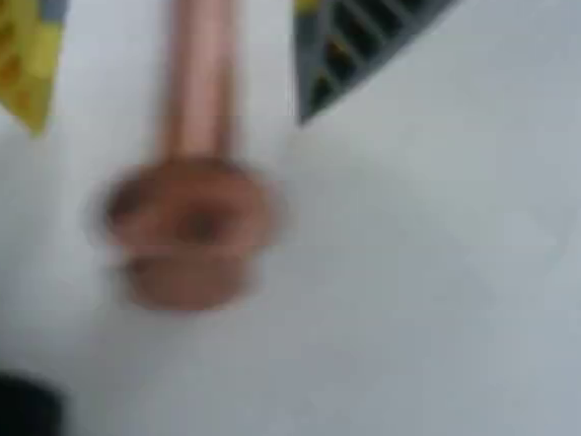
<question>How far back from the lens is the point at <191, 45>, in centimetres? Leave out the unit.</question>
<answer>10.5</answer>
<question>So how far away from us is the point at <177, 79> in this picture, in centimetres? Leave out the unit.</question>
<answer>10.7</answer>
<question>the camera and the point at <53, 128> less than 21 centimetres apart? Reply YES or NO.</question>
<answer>YES</answer>
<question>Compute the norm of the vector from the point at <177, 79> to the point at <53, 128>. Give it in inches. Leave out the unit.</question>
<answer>1.4</answer>
